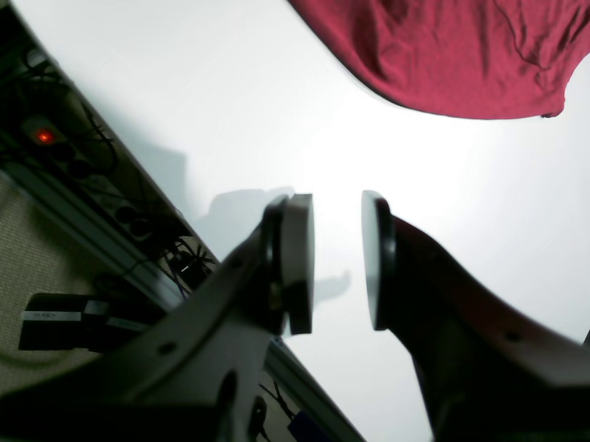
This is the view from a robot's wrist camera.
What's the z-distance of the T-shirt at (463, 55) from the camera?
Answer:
243 mm.
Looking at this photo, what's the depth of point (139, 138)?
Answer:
150 mm.
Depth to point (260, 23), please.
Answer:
165 mm.
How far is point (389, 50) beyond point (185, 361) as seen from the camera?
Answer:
150 mm.
